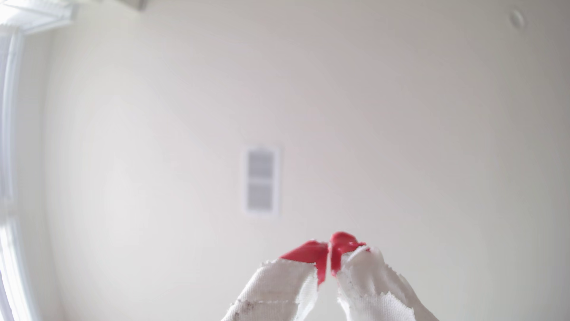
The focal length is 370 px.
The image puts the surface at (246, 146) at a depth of 92 centimetres.
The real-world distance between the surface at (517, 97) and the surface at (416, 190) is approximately 40 centimetres.
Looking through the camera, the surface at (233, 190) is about 93 centimetres away.
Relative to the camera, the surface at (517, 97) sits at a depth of 81 centimetres.
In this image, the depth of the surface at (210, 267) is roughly 97 centimetres.
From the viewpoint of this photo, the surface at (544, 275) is 86 centimetres away.
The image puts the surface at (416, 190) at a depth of 88 centimetres.
